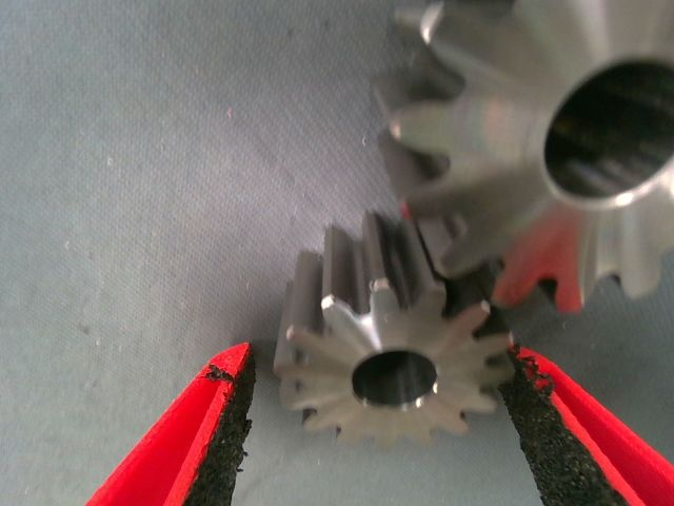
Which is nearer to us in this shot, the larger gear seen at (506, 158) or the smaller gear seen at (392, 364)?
That's the larger gear.
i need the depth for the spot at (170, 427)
Its depth is about 6.6 centimeters.
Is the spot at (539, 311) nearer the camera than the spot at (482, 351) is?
no
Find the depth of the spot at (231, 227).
8.4 centimeters, roughly.
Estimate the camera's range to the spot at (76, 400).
I'd estimate 10.8 centimeters.
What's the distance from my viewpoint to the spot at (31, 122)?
7.3 centimeters or so.
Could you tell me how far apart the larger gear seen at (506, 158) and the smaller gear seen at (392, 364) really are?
About 4.7 centimeters apart.
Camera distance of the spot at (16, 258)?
8.6 centimeters or so.
